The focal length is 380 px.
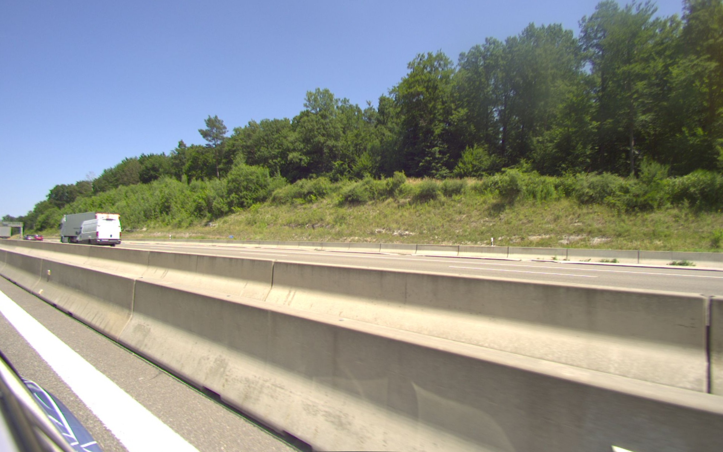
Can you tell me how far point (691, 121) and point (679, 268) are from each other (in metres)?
26.1

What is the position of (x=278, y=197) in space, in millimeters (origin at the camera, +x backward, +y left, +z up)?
(-59573, 12299, 4164)

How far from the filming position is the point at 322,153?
7426 centimetres

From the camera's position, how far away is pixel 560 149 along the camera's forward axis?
40874mm

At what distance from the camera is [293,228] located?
4934cm

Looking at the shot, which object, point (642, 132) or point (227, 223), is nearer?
point (642, 132)

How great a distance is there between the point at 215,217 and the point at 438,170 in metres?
39.2

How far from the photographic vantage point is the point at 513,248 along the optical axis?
25068 millimetres

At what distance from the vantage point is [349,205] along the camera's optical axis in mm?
48024

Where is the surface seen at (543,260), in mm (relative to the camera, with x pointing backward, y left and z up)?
(-23727, -11824, -2166)

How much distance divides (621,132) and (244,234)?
51118 mm

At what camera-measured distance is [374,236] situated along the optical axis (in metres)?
38.5

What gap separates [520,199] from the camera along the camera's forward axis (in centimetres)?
3306

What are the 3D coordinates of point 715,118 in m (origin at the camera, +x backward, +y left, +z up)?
(-32.38, -30.96, 8.92)

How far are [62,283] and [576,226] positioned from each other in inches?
1157

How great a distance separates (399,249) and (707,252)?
18414mm

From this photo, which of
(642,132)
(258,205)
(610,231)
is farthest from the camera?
(258,205)

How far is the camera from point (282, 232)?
49057 mm

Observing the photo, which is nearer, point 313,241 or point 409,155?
point 313,241

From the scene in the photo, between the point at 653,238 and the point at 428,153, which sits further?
the point at 428,153

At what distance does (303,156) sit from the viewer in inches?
2774

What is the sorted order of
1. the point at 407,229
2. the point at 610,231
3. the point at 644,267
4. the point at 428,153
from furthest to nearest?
the point at 428,153
the point at 407,229
the point at 610,231
the point at 644,267

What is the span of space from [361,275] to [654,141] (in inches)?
1884
